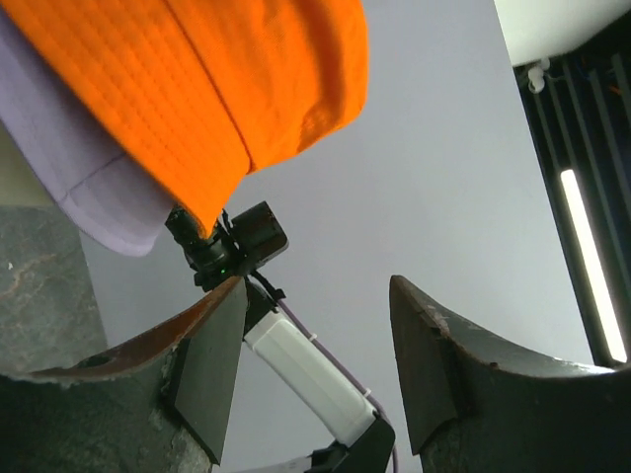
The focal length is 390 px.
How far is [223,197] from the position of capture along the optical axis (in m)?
0.204

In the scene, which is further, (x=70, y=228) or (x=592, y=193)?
(x=592, y=193)

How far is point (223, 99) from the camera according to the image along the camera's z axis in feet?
0.578

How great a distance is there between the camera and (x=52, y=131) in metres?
0.151

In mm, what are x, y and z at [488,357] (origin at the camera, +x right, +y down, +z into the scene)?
(34, 24, 74)

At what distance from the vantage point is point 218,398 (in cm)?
10.8

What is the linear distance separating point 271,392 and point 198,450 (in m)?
0.694

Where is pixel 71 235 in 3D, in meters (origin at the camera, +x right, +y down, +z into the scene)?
(-0.442, -0.002, 0.699)

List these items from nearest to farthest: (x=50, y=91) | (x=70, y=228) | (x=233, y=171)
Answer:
1. (x=50, y=91)
2. (x=233, y=171)
3. (x=70, y=228)

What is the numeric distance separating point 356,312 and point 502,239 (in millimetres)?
335

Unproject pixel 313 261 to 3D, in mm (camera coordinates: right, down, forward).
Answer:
(-4, 50, 776)

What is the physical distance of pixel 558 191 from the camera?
2143mm

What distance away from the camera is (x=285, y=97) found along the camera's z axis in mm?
199

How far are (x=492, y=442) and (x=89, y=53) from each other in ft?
0.548

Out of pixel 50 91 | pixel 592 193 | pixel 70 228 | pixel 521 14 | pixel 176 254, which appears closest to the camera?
pixel 50 91

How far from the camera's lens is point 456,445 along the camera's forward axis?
0.076 meters

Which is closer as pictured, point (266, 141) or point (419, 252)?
point (266, 141)

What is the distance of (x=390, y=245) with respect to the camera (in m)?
0.779

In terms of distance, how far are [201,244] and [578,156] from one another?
2.165 meters

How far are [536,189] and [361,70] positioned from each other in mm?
717

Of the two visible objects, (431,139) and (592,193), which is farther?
(592,193)

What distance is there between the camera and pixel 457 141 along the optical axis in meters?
0.784

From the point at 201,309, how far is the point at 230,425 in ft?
2.373
